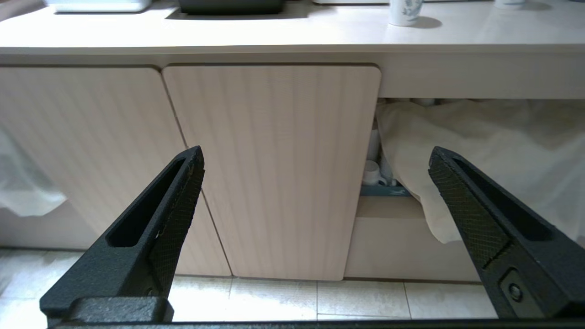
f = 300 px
Q: does the counter at (274, 32) sit closer to the lens than the closed cabinet door at (274, 169) does
A: yes
Q: So how far away from us is point (20, 228) in this picture in millimeters? A rough figure will do. Write numbers in words.
A: one thousand one hundred seventy millimetres
Q: Point (179, 34) is less than 400 millimetres from camera, true?
A: no
Q: Estimate depth: point (28, 42). (Unit: millimeters) A rough figure will do. Write numbers in words.
A: five hundred sixty-seven millimetres
Q: Does the camera see point (391, 281) from a shorter distance than point (362, 92)?
A: no
Q: Which is closer: point (561, 140), point (316, 66)?
A: point (316, 66)
Q: In the actual world, the counter at (274, 32) is how far from the closed cabinet door at (274, 169) in millimeters? A rough figure will do. Write numbers in words.
A: three hundred three millimetres
